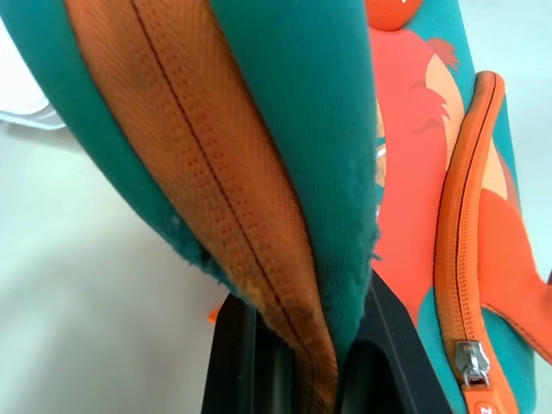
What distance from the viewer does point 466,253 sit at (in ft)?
0.402

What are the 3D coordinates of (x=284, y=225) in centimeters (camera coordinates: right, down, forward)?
(0.2, 0.3, 5.7)

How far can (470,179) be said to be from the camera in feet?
0.441

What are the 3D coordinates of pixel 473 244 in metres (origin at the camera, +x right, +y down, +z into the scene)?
(0.075, 0.014, 0.125)

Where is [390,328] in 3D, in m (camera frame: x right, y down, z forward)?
(0.022, 0.022, 0.061)

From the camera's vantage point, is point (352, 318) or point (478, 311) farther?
point (478, 311)

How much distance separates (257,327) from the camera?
2.47 inches

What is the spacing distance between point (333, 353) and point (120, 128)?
5.5cm

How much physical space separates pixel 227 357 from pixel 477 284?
0.103 metres

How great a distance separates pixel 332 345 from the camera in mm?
61

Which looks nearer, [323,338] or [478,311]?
[323,338]

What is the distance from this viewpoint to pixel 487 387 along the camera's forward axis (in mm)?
109

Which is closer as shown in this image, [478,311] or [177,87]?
[177,87]

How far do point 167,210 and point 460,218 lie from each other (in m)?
0.111

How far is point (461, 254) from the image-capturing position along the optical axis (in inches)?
4.81

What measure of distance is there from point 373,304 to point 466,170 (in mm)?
99

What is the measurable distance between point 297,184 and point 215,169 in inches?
0.55

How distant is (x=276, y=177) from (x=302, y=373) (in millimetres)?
37

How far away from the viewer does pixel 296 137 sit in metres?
0.057

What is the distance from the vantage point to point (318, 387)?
6.4 centimetres

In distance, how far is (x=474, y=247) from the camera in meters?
0.125
